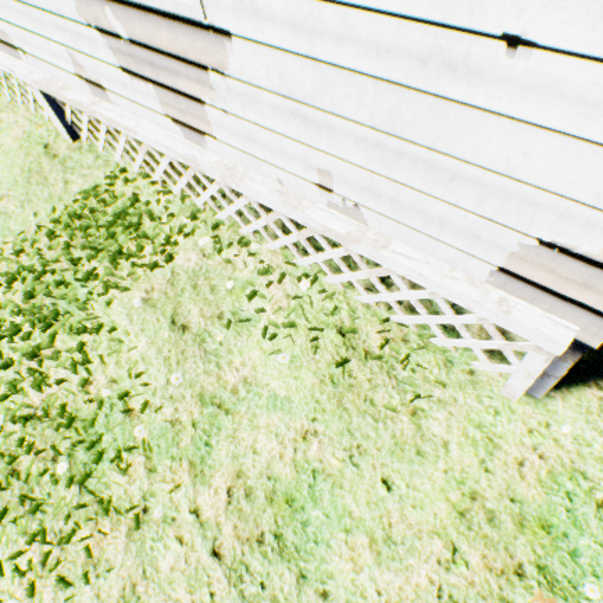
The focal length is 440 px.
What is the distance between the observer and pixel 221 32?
2.09 meters

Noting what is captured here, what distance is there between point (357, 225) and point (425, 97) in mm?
879

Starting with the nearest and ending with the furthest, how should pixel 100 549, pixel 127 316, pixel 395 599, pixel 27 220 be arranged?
1. pixel 395 599
2. pixel 100 549
3. pixel 127 316
4. pixel 27 220

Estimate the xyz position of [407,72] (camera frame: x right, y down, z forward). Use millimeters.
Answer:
(370, -808, 1653)

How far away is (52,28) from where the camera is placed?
3141 mm

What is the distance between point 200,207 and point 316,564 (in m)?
3.00

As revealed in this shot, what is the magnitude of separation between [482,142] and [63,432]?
3068 mm

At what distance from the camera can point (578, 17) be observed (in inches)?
48.7

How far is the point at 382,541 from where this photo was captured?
8.23 ft

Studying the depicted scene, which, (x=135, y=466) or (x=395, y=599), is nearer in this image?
(x=395, y=599)

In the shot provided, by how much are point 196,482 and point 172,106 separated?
244 cm

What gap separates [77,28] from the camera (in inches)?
115

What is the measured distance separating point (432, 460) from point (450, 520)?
33 centimetres

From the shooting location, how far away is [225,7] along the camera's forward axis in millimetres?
1968

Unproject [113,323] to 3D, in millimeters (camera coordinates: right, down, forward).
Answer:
(-1510, 178, 3435)

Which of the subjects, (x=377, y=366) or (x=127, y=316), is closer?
(x=377, y=366)

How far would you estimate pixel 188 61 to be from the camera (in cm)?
241

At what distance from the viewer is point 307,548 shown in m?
2.55

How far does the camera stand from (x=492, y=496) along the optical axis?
8.39ft

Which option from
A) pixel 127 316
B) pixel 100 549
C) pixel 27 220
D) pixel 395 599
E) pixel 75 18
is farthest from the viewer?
pixel 27 220

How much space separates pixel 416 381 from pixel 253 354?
44.6 inches

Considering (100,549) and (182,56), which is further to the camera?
(100,549)

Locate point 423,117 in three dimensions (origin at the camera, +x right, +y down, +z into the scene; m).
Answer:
(0.45, -0.69, 1.75)
